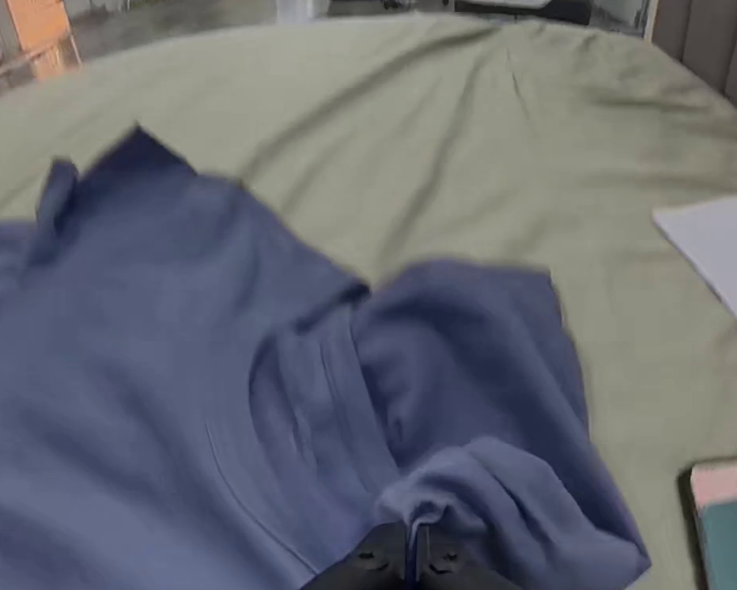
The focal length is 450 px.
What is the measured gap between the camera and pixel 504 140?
398 millimetres

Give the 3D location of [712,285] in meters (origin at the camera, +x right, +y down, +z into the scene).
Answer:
(0.240, -0.013, 0.255)

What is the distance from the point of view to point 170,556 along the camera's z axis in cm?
14.5

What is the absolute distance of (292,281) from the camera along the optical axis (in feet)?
0.871

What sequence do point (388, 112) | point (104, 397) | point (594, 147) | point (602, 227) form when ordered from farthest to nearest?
1. point (388, 112)
2. point (594, 147)
3. point (602, 227)
4. point (104, 397)

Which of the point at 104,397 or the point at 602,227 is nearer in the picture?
the point at 104,397

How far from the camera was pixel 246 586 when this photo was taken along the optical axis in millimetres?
138

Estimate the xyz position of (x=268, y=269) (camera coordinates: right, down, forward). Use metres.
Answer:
(-0.062, -0.016, 0.276)

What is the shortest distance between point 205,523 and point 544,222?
0.284 metres

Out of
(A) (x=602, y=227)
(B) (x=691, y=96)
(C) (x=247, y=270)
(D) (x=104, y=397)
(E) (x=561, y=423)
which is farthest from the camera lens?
(B) (x=691, y=96)

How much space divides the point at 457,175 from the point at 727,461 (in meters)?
0.282

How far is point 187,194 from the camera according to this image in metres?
0.343

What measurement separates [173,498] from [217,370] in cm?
6.5

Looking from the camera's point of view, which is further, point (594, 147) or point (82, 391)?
point (594, 147)

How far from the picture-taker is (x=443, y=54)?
1.991 feet

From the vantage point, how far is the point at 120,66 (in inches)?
31.09

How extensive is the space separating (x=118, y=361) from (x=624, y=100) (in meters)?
0.603

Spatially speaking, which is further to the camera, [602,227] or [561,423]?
[602,227]

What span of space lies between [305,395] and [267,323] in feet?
0.178

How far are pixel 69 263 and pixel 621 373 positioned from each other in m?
0.390

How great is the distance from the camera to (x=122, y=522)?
154 mm

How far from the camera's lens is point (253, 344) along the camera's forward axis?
0.230m

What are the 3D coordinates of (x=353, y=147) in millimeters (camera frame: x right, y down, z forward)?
(-15, -135, 400)
